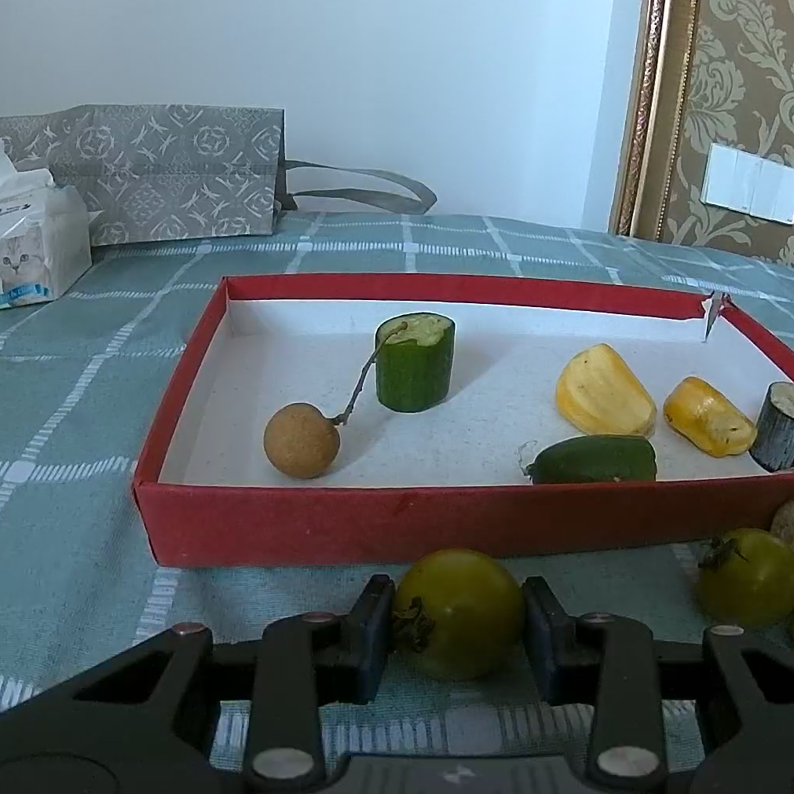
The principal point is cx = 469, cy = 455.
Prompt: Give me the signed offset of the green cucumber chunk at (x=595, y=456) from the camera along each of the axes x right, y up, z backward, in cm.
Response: 4.8, -0.2, -20.1

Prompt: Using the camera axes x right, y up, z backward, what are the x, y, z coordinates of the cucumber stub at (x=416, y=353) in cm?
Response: -1.7, 4.0, -24.0

